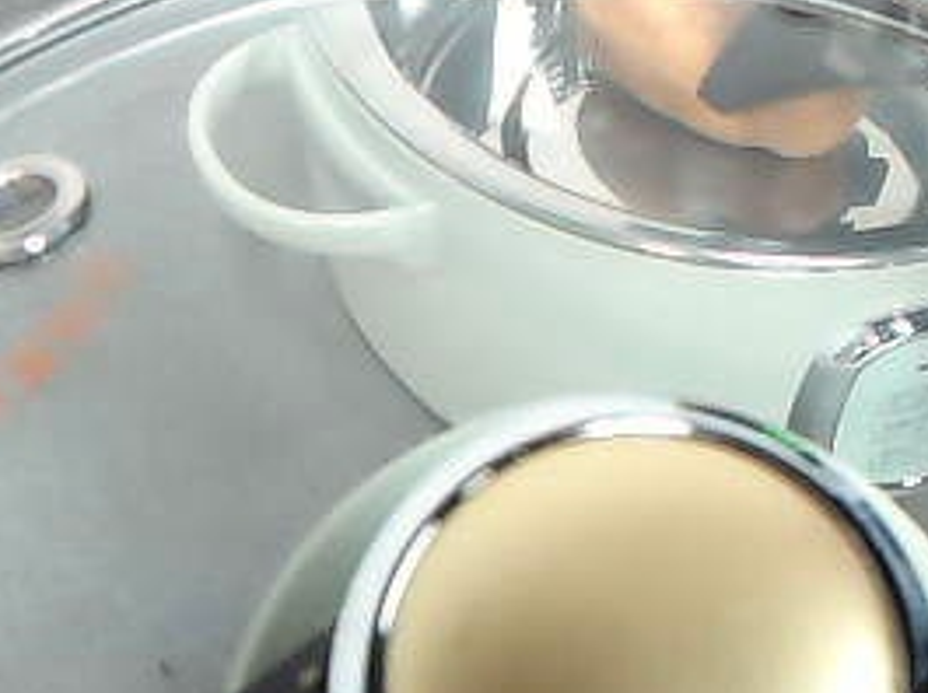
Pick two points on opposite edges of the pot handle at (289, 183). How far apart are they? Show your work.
True span ≈ 3.3 cm
Opposite edges: (243, 223), (350, 133)
Apparent span = sqrt((350 - 243)^2 + (223 - 133)^2) = 140 px
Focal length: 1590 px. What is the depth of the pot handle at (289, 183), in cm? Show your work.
Depth = focal length * true span / apparent span = 1590 * 3.3 / 140 = 37.5 cm
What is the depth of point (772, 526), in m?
0.113
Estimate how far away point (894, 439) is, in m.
0.384
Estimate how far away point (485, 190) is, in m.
0.351
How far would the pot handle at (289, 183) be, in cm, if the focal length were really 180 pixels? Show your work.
Depth = focal length * true span / apparent span = 180 * 3.3 / 140 = 4.2 cm
